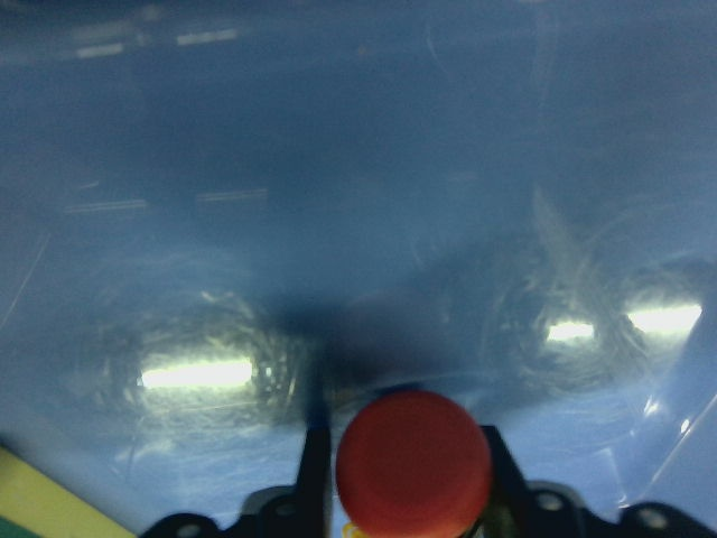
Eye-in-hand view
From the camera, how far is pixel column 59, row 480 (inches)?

about 6.1 inches

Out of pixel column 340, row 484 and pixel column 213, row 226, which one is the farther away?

pixel column 340, row 484

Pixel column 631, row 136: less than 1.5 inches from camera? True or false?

false

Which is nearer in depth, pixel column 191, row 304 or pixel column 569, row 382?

pixel column 191, row 304

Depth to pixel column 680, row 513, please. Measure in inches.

about 4.1 inches

